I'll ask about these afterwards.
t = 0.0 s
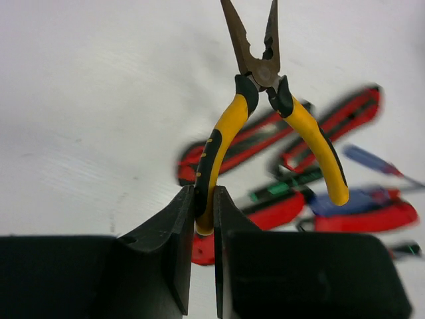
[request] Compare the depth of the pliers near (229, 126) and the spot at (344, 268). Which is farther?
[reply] the pliers near (229, 126)
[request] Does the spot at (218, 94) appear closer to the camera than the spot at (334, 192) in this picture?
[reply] no
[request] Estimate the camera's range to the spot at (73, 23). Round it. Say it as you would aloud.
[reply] twenty-three centimetres
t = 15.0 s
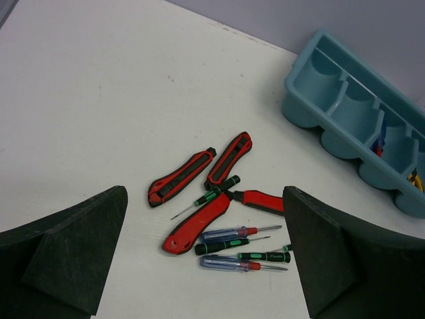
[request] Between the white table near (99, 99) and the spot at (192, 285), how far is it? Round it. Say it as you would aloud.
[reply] thirty-five centimetres
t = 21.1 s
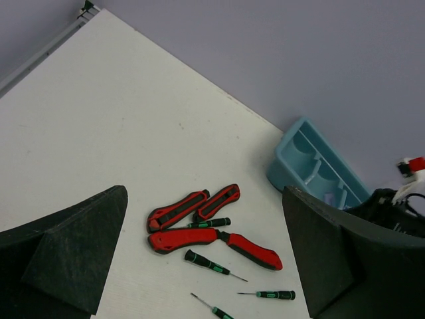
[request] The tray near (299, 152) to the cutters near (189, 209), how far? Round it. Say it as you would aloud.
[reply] fifty-one centimetres
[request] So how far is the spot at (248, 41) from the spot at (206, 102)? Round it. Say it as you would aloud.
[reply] twenty centimetres
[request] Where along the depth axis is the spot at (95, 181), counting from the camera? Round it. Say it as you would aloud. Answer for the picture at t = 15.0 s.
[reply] forty centimetres
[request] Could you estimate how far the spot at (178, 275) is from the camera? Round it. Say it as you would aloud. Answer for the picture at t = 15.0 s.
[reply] thirty-nine centimetres
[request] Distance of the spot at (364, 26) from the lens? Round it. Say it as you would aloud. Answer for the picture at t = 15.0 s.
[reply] sixty-six centimetres
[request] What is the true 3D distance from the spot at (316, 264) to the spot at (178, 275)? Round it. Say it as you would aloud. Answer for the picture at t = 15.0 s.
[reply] thirty-three centimetres
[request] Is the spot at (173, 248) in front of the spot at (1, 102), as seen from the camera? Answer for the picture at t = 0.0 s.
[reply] yes
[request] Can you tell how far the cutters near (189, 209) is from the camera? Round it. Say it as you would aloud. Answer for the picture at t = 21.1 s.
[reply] fifty centimetres
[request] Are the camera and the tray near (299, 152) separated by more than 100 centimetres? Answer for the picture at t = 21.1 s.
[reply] no
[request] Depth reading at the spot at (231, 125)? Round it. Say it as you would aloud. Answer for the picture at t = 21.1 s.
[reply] seventy-four centimetres
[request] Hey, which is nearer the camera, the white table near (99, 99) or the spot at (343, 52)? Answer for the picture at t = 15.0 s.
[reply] the white table near (99, 99)
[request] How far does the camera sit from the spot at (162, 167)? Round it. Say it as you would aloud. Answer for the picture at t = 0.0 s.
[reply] twenty-six centimetres
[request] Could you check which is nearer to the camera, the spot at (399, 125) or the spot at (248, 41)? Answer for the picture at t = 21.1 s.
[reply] the spot at (248, 41)
